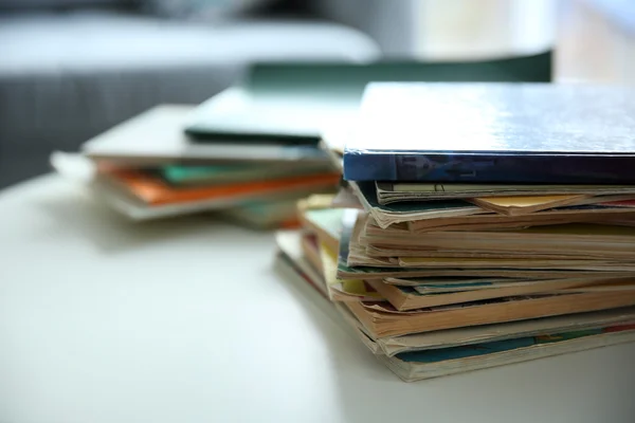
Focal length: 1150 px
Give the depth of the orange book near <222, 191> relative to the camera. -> 96.3 cm
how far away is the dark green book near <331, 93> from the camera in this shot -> 103.7 cm
